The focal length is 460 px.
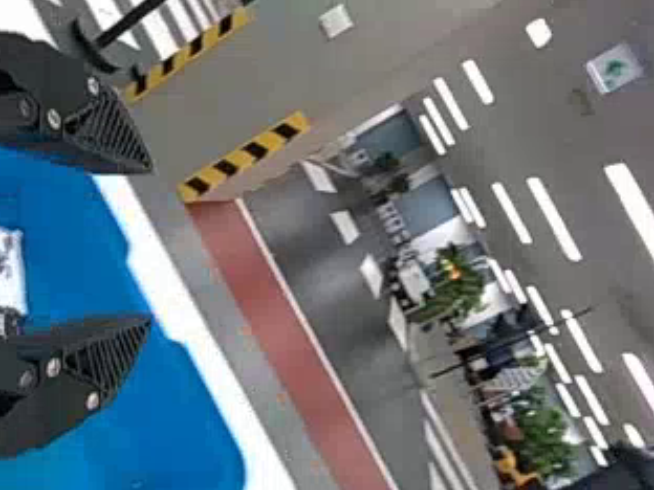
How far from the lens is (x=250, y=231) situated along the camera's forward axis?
3.342 m

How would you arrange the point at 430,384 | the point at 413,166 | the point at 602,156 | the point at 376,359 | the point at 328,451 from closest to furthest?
1. the point at 328,451
2. the point at 602,156
3. the point at 376,359
4. the point at 430,384
5. the point at 413,166

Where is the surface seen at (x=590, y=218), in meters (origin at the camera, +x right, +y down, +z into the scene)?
(2.852, -0.286, 5.095)

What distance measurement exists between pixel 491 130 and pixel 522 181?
2.913 ft

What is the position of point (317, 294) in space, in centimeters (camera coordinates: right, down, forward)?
(-9.1, 44.2, 409.5)

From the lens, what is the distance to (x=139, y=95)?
2.426 m

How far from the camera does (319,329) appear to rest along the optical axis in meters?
3.612

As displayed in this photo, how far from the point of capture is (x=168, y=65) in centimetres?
238.3

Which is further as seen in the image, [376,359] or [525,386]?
[525,386]

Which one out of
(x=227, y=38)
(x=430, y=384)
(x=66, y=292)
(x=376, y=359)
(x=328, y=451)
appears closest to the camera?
(x=66, y=292)

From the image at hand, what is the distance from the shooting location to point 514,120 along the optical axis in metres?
5.744

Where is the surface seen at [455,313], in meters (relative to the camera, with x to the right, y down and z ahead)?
(2.509, 1.336, 9.088)

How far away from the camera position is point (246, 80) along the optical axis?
2316mm

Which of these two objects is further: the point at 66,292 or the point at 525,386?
the point at 525,386

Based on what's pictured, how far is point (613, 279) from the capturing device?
5.440m

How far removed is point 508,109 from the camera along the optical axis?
5.685 metres

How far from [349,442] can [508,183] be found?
5.989 meters

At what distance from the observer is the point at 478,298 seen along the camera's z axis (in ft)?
30.497

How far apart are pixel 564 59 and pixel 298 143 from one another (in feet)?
8.440

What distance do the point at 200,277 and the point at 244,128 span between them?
799mm

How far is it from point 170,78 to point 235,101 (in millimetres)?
398

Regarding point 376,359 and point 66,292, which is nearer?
point 66,292

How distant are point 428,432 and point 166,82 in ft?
15.695
